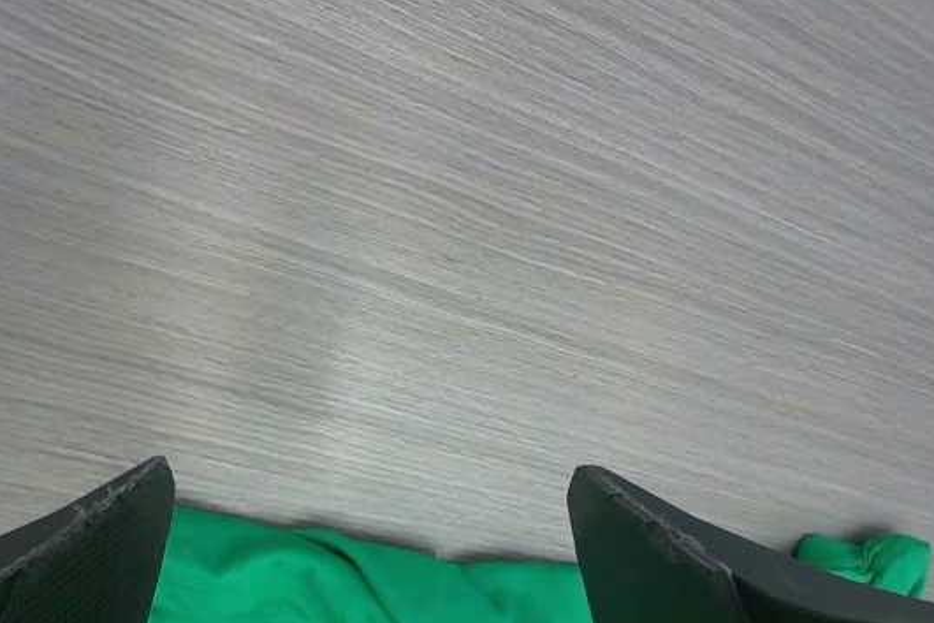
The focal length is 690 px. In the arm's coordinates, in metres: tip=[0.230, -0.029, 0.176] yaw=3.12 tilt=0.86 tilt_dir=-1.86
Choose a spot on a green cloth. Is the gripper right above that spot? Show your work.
Green cloth: at (892, 562)
Going straight down, the gripper lands at: (271, 410)
Offset right in the picture ≈ 0.352 m
Offset up in the picture ≈ -0.095 m
Picture right, in the arm's axes = (cos(yaw), sin(yaw)) = (cos(3.12), sin(3.12)) = (-1.000, 0.022)
Picture up, in the arm's axes = (-sin(yaw), cos(yaw)) = (-0.022, -1.000)
Move = offset right × picture right + offset up × picture up = 0.352 × (-1.000, 0.022) + (-0.095) × (-0.022, -1.000) = (-0.350, 0.103) m
Goal = tip + move = (0.230, -0.029) + (-0.350, 0.103) = (-0.120, 0.074) m
Length of the move = √((-0.350)² + 0.103²) = 0.365 m
Lined up (within 0.02 m)? 0.365 ≥ 0.02, so no
